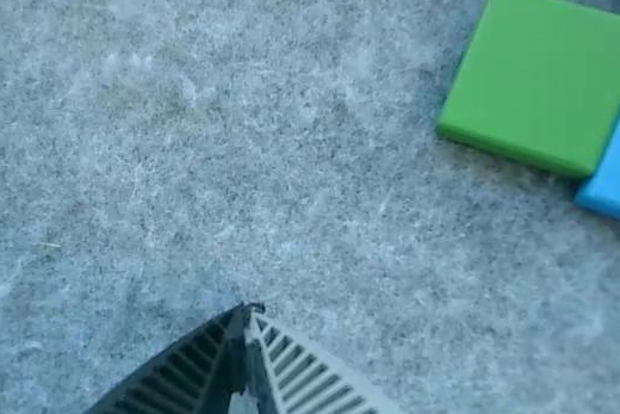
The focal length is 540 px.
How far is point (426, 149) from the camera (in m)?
0.131
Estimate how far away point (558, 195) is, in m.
0.126
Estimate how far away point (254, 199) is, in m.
0.136
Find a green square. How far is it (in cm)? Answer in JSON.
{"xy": [549, 66], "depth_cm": 11.9}
